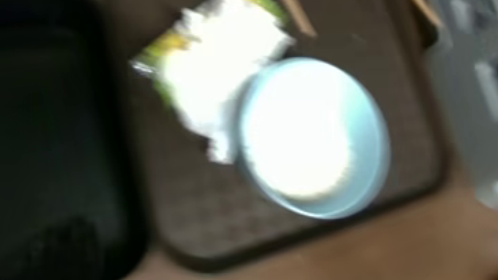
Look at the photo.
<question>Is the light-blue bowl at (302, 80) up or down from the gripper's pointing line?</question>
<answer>Down</answer>
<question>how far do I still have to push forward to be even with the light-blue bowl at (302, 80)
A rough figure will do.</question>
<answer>About 0.26m</answer>
